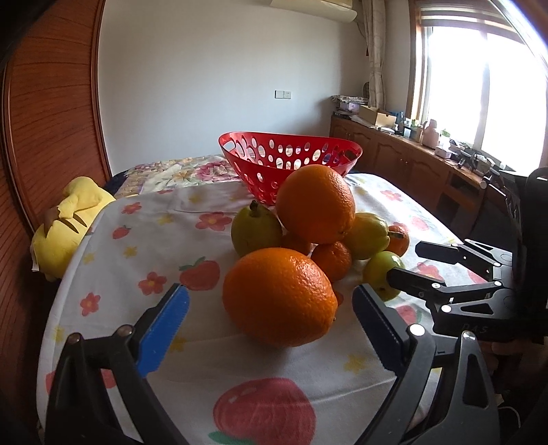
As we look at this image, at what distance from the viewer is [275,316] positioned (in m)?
0.12

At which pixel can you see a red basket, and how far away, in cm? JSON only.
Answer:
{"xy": [291, 161], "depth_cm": 44.3}

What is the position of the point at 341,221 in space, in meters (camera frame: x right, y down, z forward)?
(0.063, -0.005, 0.185)

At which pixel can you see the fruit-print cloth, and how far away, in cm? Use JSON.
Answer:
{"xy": [144, 240], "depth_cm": 26.6}

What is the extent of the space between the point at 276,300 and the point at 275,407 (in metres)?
0.09

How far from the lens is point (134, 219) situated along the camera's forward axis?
307mm

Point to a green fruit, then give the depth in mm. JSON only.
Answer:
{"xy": [378, 265], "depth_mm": 186}

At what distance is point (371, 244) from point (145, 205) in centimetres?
37.8

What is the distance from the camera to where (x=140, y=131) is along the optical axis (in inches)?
64.13

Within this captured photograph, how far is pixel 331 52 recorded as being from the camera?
5.213 ft

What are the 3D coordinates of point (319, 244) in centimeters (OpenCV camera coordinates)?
(4.9, 1.9, 21.7)

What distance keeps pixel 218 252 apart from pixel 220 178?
35.52 inches

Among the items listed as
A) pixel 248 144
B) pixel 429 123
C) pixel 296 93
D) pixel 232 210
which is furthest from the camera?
pixel 296 93

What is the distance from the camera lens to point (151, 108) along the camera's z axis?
153.3 cm

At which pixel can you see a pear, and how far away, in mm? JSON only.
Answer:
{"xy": [255, 228], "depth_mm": 210}

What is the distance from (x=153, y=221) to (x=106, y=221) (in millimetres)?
112

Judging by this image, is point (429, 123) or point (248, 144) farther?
point (429, 123)

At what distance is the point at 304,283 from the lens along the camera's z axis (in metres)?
0.13

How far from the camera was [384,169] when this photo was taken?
4.946ft

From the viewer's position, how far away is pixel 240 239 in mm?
215

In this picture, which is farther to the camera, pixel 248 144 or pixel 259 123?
pixel 259 123
